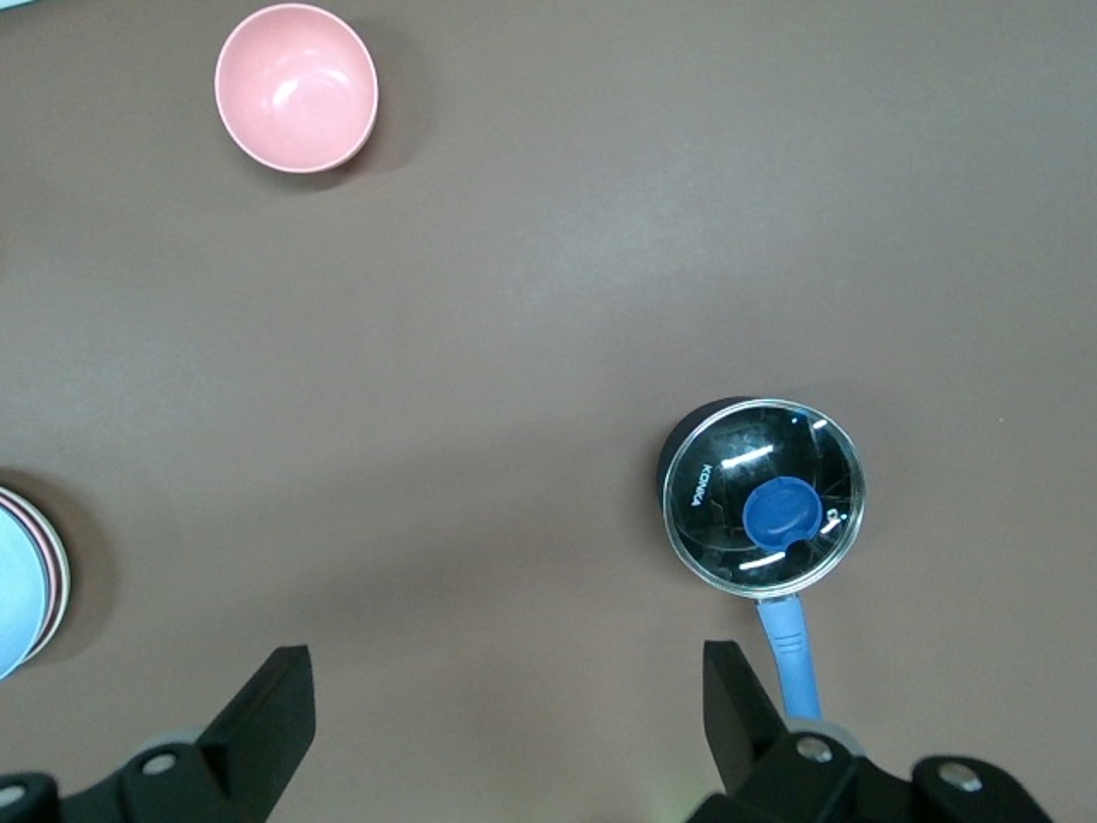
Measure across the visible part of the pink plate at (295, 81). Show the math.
Physical span ≈ 12.9 cm
Edge pixels: (215, 88), (376, 88)
Apparent span = 376 − 215 = 161 px
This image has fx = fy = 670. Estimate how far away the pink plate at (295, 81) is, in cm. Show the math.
Depth = focal length × physical span ÷ apparent span = 670 × 12.9 ÷ 161 = 53.7 cm
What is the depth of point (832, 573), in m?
0.651
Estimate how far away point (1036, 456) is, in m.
0.633
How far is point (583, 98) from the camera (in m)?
0.597
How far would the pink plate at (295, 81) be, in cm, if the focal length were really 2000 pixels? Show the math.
Depth = focal length × physical span ÷ apparent span = 2000 × 12.9 ÷ 161 = 160.2 cm
